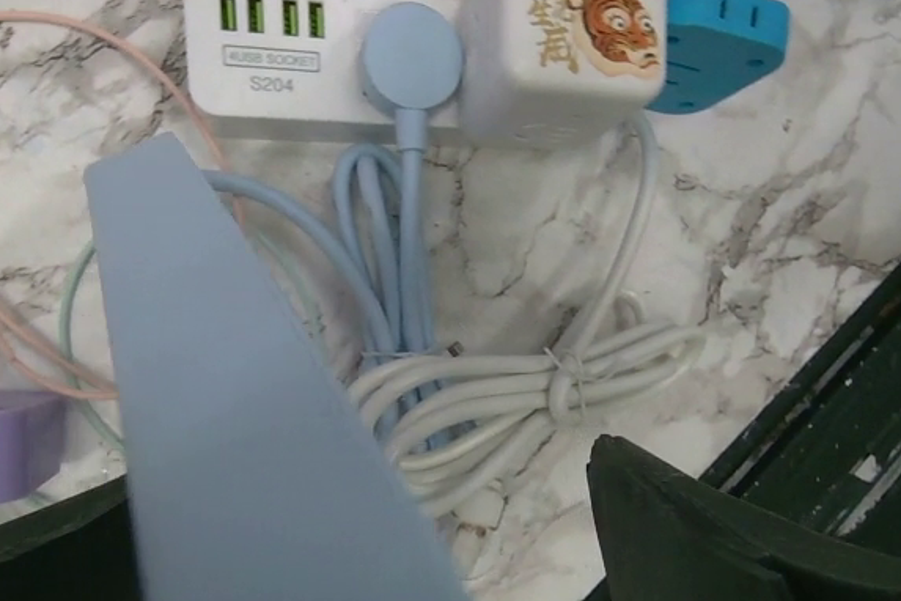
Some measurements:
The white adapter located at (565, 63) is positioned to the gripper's right.
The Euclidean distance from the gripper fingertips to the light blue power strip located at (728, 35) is 7.2 inches.
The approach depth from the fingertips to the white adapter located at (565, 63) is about 4.4 inches.
